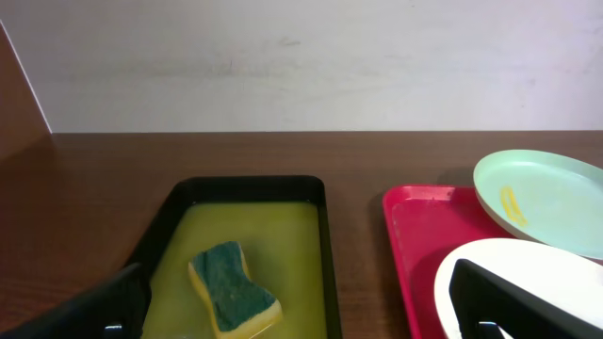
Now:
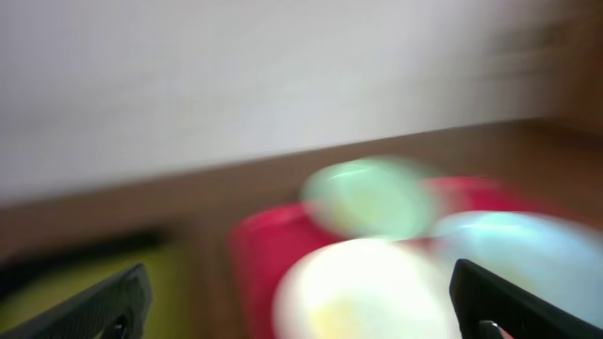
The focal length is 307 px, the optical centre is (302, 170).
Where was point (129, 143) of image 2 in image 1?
[282, 103]
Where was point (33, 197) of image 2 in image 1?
[205, 138]
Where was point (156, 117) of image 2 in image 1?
[309, 80]
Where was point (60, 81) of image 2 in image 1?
[238, 41]
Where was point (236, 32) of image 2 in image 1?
out of view
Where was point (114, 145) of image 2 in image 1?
[269, 103]
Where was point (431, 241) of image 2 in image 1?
out of view
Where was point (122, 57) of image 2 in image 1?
[290, 21]
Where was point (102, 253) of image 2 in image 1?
[255, 196]
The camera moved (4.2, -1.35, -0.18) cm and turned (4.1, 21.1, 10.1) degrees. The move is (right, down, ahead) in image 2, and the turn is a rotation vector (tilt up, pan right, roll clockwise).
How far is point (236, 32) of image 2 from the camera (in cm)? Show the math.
Same point in image 1: out of view, so can't triangulate
Depth ~ 54.8 cm
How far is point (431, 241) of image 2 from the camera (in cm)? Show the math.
Same point in image 1: out of view, so can't triangulate
Depth ~ 39.0 cm
